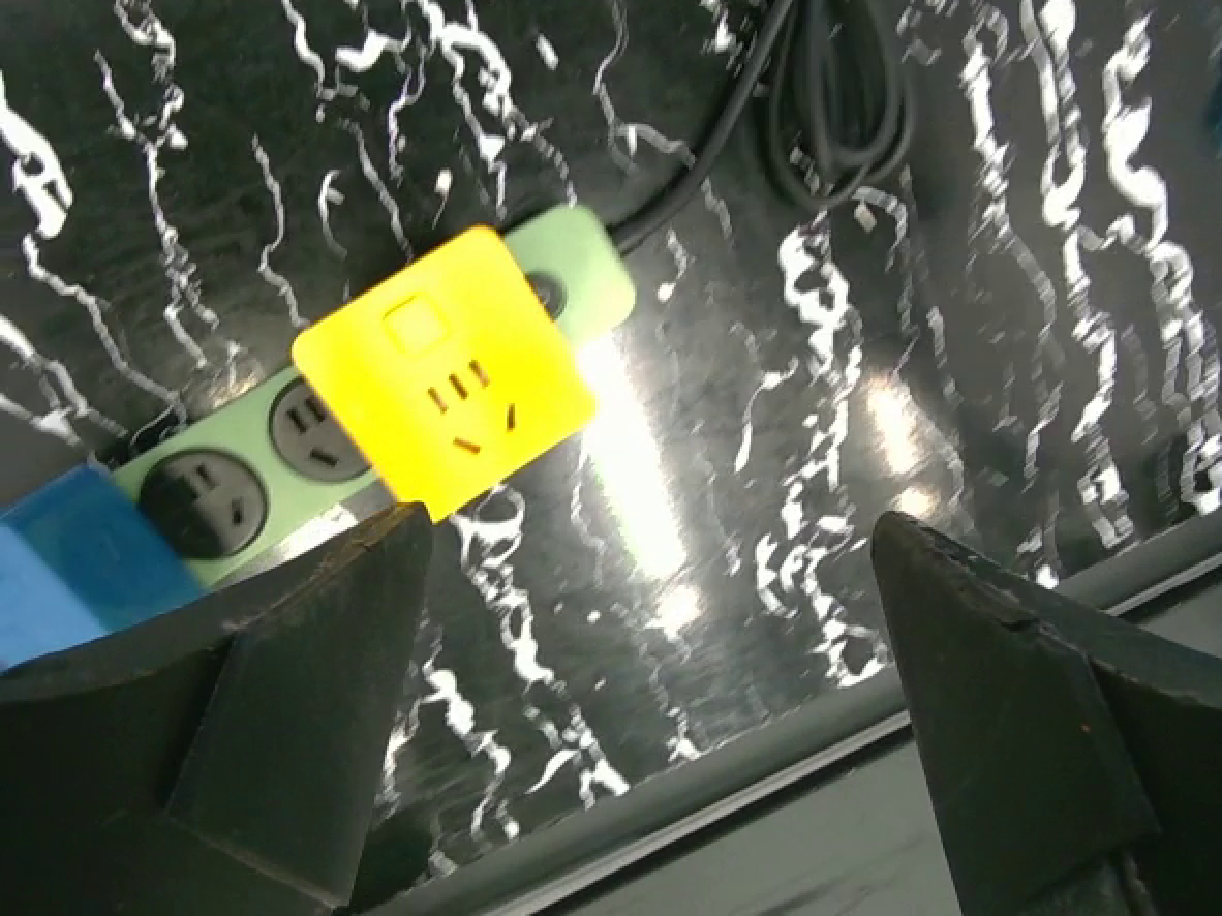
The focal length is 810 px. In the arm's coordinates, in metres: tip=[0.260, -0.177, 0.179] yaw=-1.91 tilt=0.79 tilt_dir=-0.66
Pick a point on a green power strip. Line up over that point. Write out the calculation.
Green power strip: pixel (567, 255)
Spot straight below the gripper: (522, 423)
Offset right in the image ≈ 0.011 m
Offset up in the image ≈ 0.060 m
Image right, in the arm's axes = (cos(yaw), sin(yaw)) = (cos(-1.91), sin(-1.91)) = (-0.333, -0.943)
Image up, in the arm's axes = (-sin(yaw), cos(yaw)) = (0.943, -0.333)
Move = offset right * image right + offset up * image up = 0.011 * (-0.333, -0.943) + 0.060 * (0.943, -0.333) = (0.053, -0.030) m
New position = tip + move = (0.260, -0.177) + (0.053, -0.030) = (0.313, -0.207) m
Distance to move = sqrt(0.053^2 + (-0.030)^2) = 0.061 m
Already lined up (within 0.02 m)? 0.061 >= 0.02, so no
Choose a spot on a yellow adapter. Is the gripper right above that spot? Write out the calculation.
Yellow adapter: pixel (447, 373)
Spot straight below the gripper: (522, 423)
Offset right in the image ≈ -0.032 m
Offset up in the image ≈ 0.025 m
Image right, in the arm's axes = (cos(yaw), sin(yaw)) = (cos(-1.91), sin(-1.91)) = (-0.333, -0.943)
Image up, in the arm's axes = (-sin(yaw), cos(yaw)) = (0.943, -0.333)
Move = offset right * image right + offset up * image up = -0.032 * (-0.333, -0.943) + 0.025 * (0.943, -0.333) = (0.034, 0.022) m
New position = tip + move = (0.260, -0.177) + (0.034, 0.022) = (0.294, -0.155) m
Distance to move = sqrt(0.034^2 + 0.022^2) = 0.040 m
Lined up (within 0.02 m)? 0.040 >= 0.02, so no
